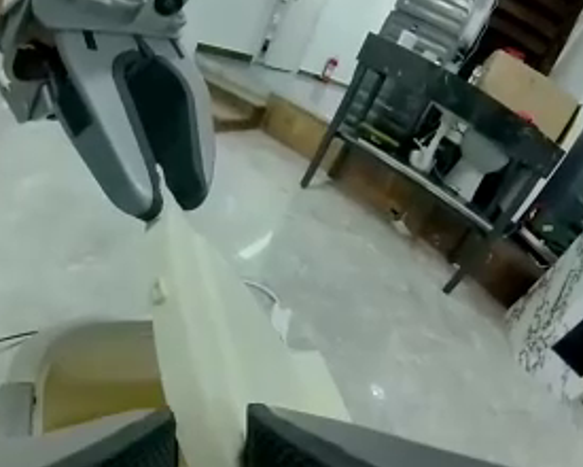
- the black rack @ <458, 160> camera depth: 7.1 feet
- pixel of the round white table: no round white table in this image
- the point at <342, 105> z distance from camera: 5.3 feet
- depth offset the point at <416, 18> relative to the point at <503, 338>: 1.0 feet
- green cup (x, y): not in the image
